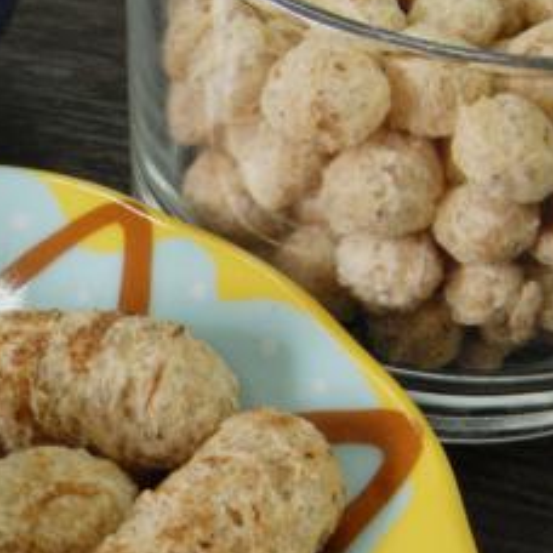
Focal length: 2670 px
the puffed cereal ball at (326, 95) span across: 0.017 m
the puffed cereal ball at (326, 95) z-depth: 0.365 m
